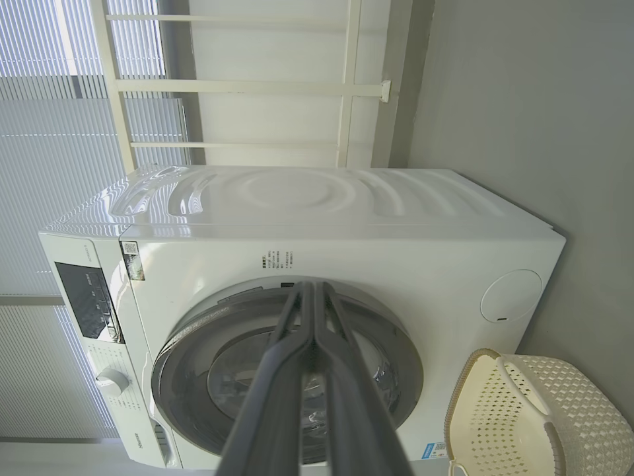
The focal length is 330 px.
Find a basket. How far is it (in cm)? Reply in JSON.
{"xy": [563, 437], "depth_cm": 35.6}
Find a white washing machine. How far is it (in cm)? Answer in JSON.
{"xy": [181, 253], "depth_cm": 45.3}
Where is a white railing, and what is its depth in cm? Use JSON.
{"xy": [346, 90], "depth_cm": 102.4}
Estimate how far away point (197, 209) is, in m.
0.51
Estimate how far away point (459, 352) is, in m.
0.57
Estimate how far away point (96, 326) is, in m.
0.52
